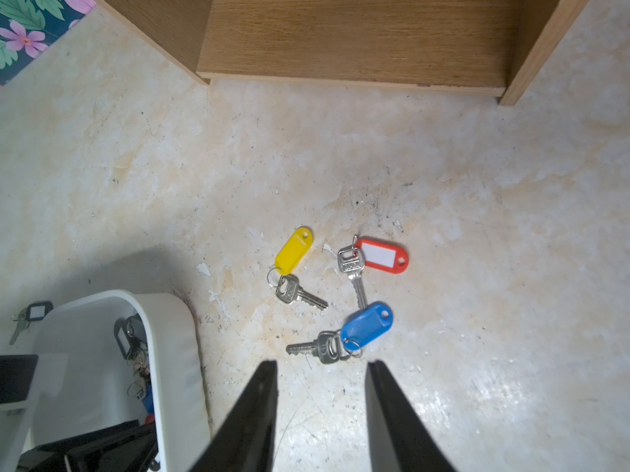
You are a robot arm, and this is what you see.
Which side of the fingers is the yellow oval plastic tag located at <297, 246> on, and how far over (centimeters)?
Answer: 1.3 left
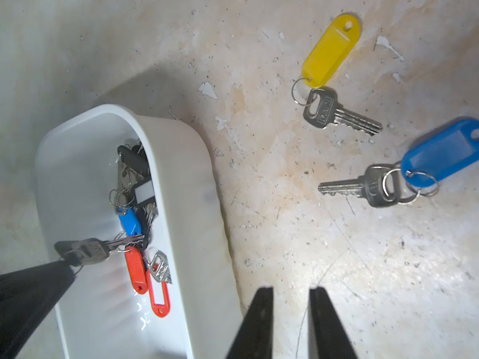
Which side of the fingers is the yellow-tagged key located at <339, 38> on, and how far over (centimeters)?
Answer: 3.7 right
